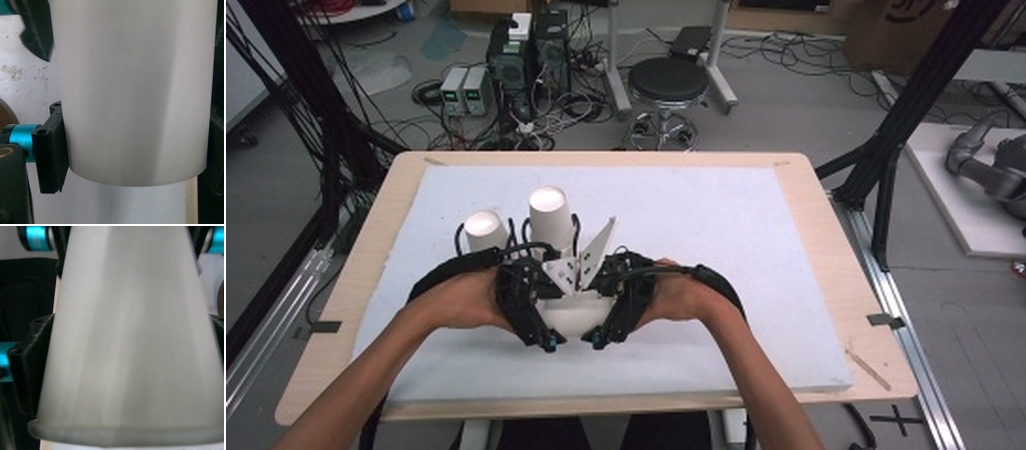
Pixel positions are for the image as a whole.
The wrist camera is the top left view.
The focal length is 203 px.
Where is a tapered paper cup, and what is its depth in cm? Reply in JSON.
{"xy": [134, 88], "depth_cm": 6.6}
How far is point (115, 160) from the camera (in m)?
0.07
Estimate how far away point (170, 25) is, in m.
0.06
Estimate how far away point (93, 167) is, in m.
0.07
